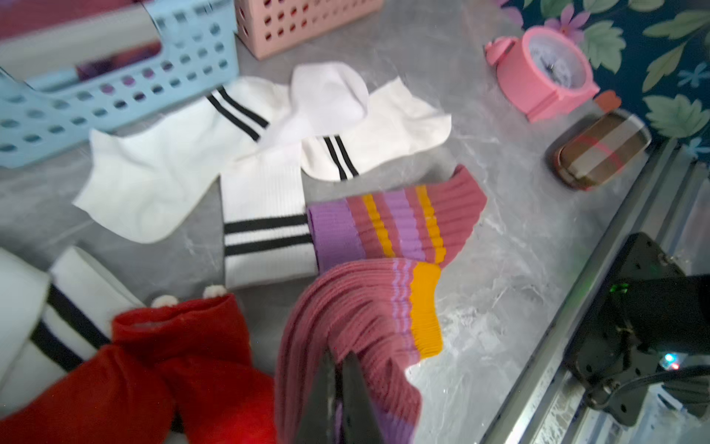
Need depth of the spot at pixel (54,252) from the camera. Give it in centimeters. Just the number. 17.7
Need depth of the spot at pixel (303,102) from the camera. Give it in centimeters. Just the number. 24.8
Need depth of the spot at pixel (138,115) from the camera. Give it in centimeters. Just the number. 21.8
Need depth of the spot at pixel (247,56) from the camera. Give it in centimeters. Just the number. 26.8
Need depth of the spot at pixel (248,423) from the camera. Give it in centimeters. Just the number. 15.5
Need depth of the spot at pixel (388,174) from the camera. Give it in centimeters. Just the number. 26.0
